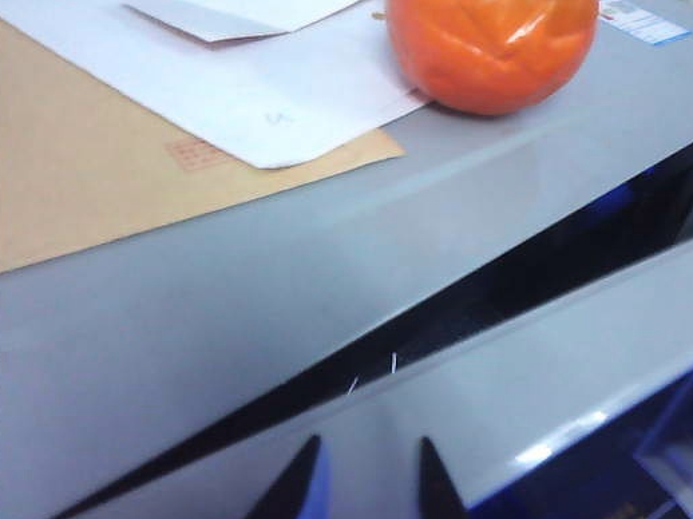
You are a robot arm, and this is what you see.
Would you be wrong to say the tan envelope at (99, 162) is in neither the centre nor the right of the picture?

No

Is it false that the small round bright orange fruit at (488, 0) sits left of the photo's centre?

Yes

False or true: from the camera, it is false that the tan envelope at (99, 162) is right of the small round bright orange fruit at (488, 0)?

True

